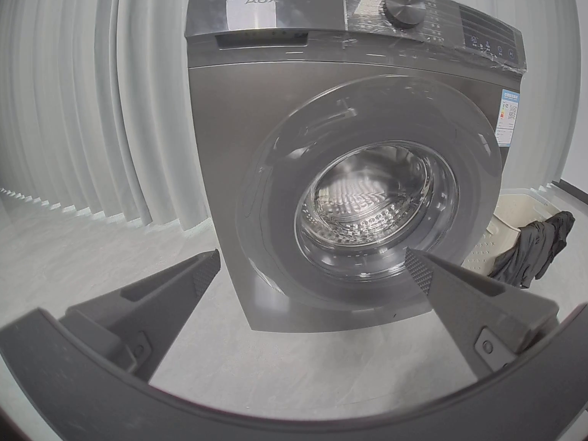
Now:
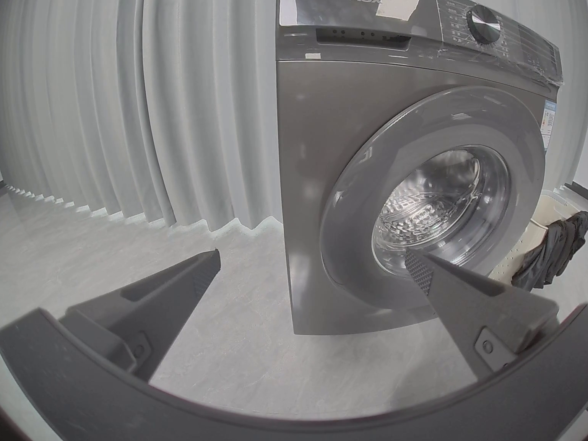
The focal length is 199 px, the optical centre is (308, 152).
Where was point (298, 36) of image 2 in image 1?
[202, 43]
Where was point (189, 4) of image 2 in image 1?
[159, 11]
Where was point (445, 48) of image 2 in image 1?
[352, 37]
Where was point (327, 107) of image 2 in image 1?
[232, 107]
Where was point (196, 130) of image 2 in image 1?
[166, 132]
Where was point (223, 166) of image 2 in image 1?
[194, 166]
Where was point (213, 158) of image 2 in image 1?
[183, 158]
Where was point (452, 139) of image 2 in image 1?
[366, 134]
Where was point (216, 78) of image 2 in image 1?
[184, 81]
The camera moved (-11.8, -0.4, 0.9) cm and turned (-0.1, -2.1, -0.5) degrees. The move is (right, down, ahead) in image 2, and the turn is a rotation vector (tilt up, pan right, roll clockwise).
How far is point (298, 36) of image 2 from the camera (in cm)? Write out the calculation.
In image 1: (202, 43)
Lens distortion: too large to triangulate
Depth by eye ≈ 22.1 cm
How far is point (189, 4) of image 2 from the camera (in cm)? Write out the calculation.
In image 1: (159, 11)
Lens distortion: too large to triangulate
Depth by eye ≈ 59.4 cm
